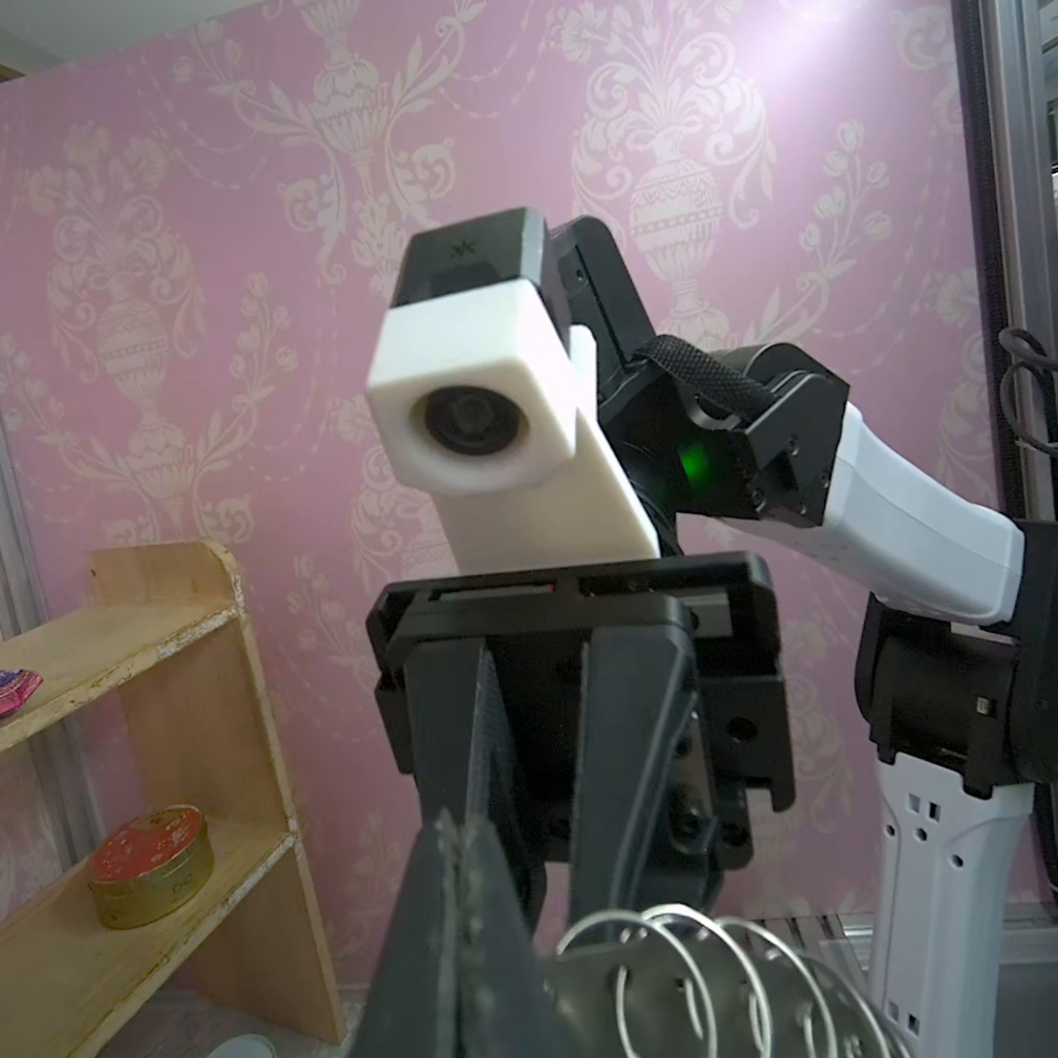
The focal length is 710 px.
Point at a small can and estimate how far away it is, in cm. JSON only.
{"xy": [155, 862], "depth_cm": 59.4}
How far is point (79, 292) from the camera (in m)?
0.744
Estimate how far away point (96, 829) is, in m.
0.827
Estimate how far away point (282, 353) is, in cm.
71.8
